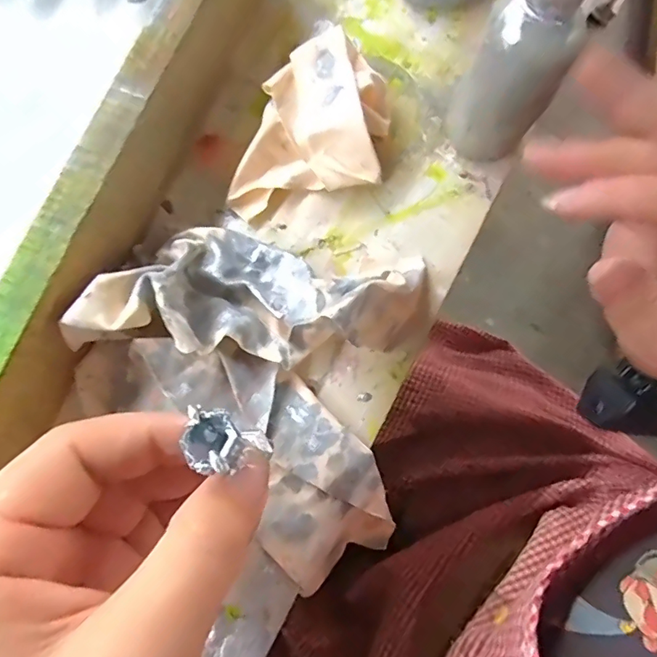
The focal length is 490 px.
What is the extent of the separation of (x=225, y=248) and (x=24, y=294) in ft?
0.258

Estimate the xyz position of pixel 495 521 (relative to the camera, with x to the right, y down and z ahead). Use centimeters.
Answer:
(11.1, 12.8, 31.8)

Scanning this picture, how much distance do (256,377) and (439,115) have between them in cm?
16.5

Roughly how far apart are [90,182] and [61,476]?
0.396ft

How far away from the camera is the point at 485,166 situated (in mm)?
240

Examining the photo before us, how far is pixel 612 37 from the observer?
1288mm

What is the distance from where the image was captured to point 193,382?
204 millimetres

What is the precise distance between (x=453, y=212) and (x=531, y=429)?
195 millimetres

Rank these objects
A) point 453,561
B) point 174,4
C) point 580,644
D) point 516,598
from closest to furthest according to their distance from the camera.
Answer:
point 580,644 → point 174,4 → point 516,598 → point 453,561

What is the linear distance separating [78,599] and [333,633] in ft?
0.928

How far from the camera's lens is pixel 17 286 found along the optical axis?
0.179 meters

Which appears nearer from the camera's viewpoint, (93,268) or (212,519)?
(212,519)

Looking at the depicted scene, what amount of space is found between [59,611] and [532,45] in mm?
228

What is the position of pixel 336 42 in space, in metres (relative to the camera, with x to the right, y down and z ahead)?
(0.004, -0.134, 0.230)

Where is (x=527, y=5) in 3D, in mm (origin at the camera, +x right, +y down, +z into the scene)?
(71, -115, 175)

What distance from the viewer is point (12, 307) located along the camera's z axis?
0.177 metres

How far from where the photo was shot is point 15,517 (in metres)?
0.111

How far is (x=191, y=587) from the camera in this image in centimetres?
10.8

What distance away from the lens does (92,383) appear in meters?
0.211

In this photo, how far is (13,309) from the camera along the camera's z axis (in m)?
0.177

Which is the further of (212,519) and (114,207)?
(114,207)

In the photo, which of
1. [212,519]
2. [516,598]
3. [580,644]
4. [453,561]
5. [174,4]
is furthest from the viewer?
[453,561]

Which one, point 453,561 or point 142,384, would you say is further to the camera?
point 453,561
